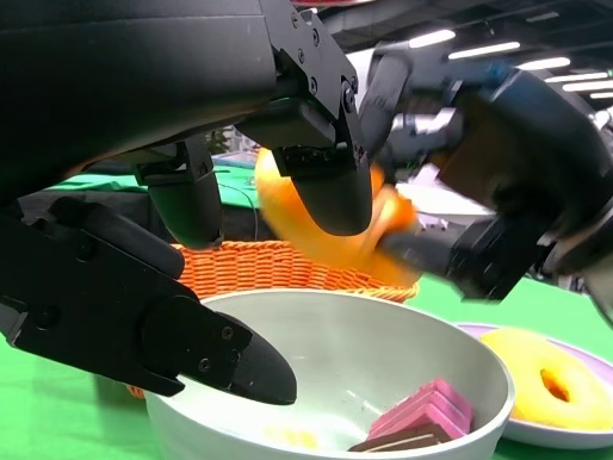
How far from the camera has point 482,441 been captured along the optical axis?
0.196m

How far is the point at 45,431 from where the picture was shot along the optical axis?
317mm

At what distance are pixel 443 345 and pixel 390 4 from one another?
5.589 m

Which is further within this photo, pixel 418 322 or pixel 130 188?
pixel 130 188

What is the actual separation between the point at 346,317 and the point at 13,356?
1.001 feet

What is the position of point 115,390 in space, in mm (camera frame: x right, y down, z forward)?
(-157, 131, 376)

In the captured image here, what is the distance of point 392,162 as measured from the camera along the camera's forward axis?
0.829 feet

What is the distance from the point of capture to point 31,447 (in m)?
0.300

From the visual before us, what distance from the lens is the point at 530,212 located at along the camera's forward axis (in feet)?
0.861

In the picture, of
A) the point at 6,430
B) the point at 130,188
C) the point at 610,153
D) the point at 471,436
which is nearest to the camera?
the point at 471,436

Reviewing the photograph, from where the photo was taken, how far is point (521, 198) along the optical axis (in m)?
0.262

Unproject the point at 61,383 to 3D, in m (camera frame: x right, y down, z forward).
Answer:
(-0.203, 0.127, 0.378)

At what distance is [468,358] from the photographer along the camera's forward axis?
0.293 meters

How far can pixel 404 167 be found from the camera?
0.844 feet

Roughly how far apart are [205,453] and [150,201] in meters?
0.788

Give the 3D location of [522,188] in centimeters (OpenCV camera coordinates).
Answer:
(11.6, -2.2, 25.6)

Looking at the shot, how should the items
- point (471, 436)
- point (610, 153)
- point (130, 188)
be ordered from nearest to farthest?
1. point (471, 436)
2. point (610, 153)
3. point (130, 188)

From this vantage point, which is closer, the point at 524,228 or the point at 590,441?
the point at 524,228

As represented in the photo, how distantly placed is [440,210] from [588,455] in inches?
42.66

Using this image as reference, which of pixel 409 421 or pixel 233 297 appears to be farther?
pixel 233 297

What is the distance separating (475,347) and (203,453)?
0.178 metres

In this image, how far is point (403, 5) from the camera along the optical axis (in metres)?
5.133

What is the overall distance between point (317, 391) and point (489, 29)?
5799 mm
